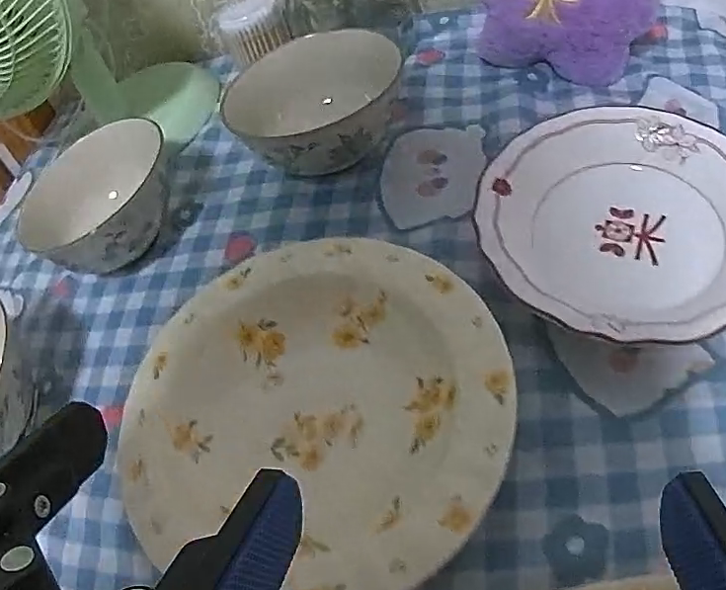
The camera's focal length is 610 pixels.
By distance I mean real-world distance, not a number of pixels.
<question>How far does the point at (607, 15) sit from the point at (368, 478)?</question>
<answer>34.5 cm</answer>
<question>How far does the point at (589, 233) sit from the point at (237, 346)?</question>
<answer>21.2 cm</answer>
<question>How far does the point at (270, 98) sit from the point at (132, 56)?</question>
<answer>27.9 cm</answer>
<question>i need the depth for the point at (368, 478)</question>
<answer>28.3 cm</answer>
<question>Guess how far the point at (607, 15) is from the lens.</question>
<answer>37.4 cm</answer>
